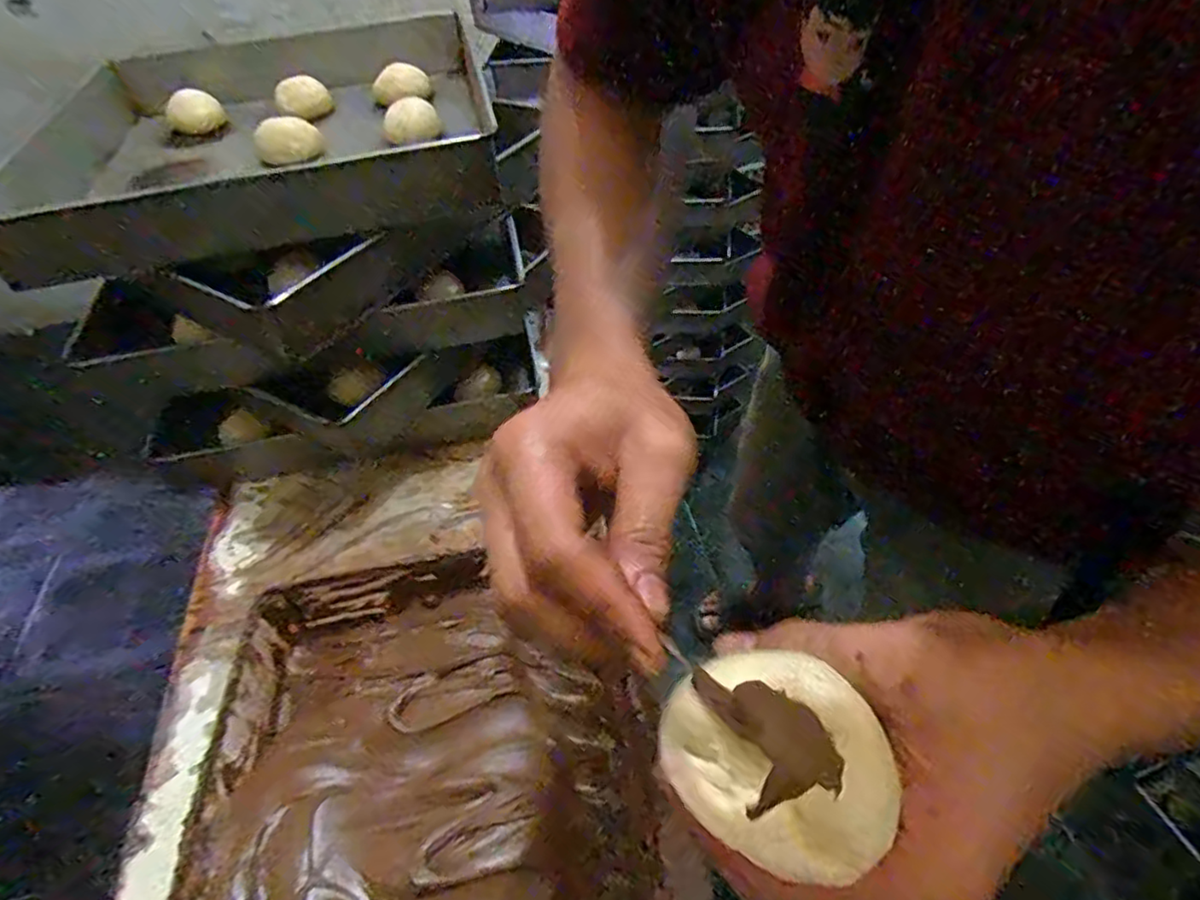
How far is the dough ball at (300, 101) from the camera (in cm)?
75.2
